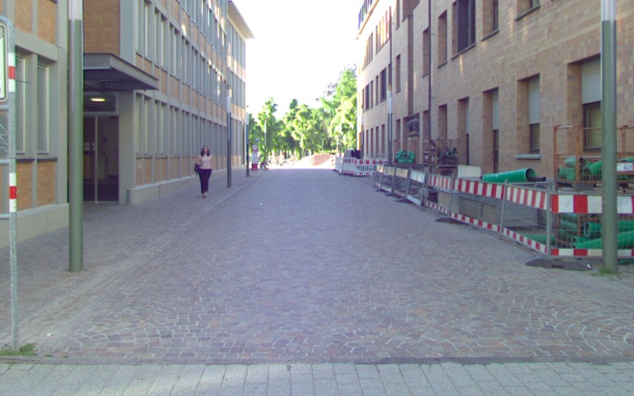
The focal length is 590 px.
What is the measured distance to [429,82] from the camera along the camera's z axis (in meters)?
26.0

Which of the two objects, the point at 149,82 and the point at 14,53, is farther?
the point at 149,82

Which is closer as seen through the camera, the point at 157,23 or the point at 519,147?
the point at 519,147

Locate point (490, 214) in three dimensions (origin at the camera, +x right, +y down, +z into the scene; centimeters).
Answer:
(363, 31, 1267)

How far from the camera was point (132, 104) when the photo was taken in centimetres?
1729

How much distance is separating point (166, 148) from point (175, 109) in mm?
2896

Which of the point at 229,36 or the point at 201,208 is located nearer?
the point at 201,208

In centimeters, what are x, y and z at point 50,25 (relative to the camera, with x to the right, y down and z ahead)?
(-543, -342, 1147)

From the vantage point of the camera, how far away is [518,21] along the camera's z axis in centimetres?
1615

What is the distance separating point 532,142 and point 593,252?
8.61 metres

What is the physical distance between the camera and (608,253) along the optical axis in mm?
7977

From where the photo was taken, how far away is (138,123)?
18.5 meters

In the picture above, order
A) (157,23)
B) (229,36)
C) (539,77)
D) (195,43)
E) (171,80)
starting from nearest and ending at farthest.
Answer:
(539,77) → (157,23) → (171,80) → (195,43) → (229,36)

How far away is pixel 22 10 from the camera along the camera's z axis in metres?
10.2

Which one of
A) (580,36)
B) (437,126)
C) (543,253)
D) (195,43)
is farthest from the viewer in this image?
(195,43)

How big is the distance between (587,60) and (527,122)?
3405 mm

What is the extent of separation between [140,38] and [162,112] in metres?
4.13

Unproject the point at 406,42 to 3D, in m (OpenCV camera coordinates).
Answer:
(4.89, -8.30, 31.88)

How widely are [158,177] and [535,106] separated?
42.1 ft

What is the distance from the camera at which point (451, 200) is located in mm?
14554

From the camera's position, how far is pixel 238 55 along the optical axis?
53.4m

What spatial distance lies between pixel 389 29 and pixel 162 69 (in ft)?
67.9

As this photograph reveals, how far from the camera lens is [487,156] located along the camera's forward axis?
19529 mm
